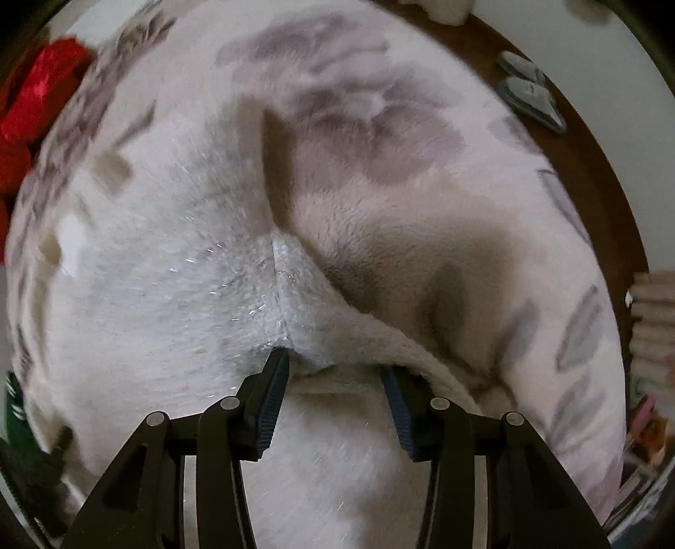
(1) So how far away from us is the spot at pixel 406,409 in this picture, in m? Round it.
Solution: I'd estimate 0.08m.
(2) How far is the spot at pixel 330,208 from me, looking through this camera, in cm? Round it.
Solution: It's 14cm away.
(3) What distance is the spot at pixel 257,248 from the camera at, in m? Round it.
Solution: Close to 0.13m.
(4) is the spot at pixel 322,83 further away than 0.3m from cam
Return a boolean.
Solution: False
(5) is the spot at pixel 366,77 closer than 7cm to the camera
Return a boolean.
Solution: False
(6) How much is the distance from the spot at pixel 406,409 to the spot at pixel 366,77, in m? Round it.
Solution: ~0.21m
